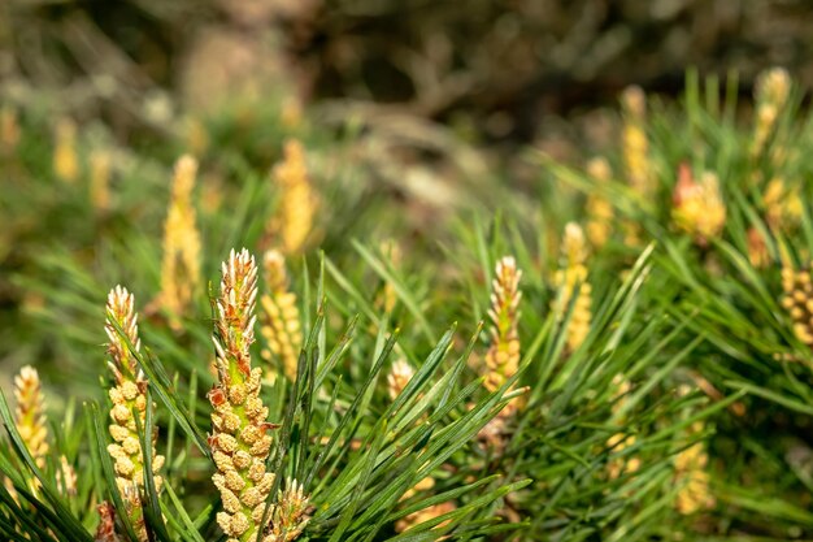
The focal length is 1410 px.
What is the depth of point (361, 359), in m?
0.44
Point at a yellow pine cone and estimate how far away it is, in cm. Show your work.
Pixel: (181, 243)
Opposite edges: (177, 326), (185, 155)
Size in pixels = sqrt((185 - 177)**2 + (326 - 155)**2) = 171 px
True size ~ 6.3 cm
Distance = focal length * true size / size in pixels = 1410 * 6.3 / 171 = 51.9 cm
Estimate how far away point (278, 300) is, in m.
0.42
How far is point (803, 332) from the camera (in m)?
0.43
